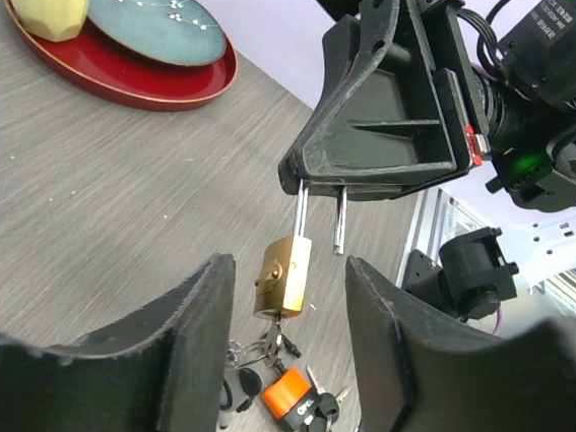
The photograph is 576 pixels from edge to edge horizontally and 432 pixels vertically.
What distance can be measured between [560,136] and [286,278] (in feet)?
0.724

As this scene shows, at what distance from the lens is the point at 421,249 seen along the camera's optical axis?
0.627m

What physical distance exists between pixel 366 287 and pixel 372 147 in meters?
0.079

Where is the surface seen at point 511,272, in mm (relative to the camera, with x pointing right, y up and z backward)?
(237, -60, -413)

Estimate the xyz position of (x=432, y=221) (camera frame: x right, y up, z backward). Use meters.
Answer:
(0.252, -0.009, -0.688)

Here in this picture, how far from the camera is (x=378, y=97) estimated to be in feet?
0.592

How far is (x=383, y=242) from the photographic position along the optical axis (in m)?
0.592

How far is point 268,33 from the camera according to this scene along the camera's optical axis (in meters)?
0.691

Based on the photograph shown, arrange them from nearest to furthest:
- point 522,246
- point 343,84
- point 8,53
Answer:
1. point 343,84
2. point 522,246
3. point 8,53

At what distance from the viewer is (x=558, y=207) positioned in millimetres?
283

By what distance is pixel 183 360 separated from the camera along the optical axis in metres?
0.079

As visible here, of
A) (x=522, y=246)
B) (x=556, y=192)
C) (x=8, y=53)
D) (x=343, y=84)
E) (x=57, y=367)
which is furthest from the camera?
(x=8, y=53)

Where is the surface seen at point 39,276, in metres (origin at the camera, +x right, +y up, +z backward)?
(-0.210, -0.052, -0.339)

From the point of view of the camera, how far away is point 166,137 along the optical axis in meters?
0.499

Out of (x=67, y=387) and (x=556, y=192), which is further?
(x=556, y=192)

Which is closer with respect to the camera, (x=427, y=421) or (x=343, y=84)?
(x=427, y=421)

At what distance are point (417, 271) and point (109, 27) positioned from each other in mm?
545

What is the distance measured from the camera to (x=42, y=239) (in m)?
0.357

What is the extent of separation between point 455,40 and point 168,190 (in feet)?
1.135

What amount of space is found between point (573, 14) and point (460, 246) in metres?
0.293

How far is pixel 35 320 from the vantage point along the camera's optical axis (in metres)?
0.319

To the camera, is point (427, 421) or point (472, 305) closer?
point (427, 421)

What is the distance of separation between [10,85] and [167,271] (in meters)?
0.266
